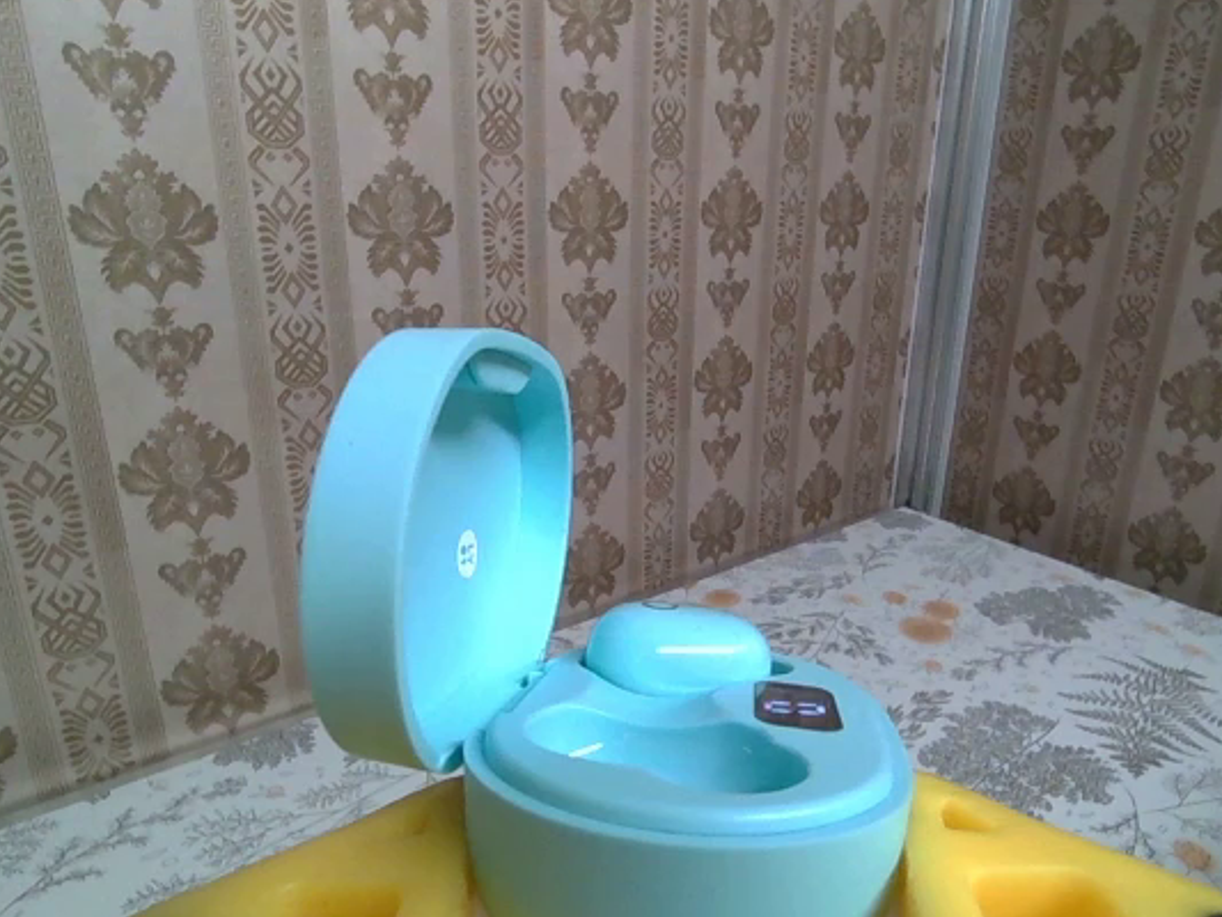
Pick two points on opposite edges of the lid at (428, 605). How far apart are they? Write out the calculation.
True size ≈ 3.6 cm
Edges: (413, 764), (455, 331)
Apparent size = √((455 - 413)² + (764 - 331)²) = 435 px
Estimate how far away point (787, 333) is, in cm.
80.6
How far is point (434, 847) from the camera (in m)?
0.074
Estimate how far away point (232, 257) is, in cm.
49.5
